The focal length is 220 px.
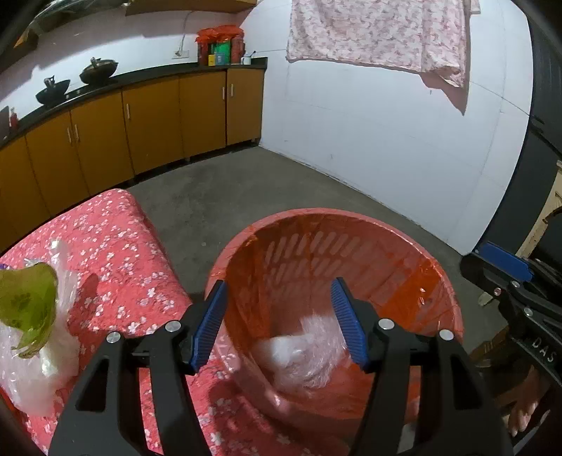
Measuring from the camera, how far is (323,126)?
1370 millimetres

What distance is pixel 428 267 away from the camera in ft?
0.759

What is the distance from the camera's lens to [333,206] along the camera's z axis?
48.89 inches

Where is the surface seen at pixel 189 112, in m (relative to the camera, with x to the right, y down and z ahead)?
(-0.658, -0.832, 1.305)

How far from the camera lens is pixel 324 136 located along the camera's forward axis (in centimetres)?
140.6

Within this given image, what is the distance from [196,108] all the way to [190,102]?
0.218ft

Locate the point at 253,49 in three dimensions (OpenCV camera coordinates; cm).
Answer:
(-24.6, -160.8, 145.4)

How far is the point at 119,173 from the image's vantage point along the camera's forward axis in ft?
3.825

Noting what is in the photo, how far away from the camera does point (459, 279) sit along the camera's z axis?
0.809m

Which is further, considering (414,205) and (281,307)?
(414,205)

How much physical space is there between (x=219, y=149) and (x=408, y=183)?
5.052 ft

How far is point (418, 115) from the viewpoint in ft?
2.855

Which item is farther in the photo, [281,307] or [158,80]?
[158,80]

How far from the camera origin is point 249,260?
0.248 metres

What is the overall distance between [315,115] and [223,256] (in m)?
1.454

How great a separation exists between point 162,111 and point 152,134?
17.4 cm

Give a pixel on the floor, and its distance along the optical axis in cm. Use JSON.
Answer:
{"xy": [224, 196], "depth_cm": 124.8}

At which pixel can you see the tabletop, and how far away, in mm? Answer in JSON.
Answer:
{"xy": [116, 239], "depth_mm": 220}

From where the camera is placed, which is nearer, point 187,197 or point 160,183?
point 187,197
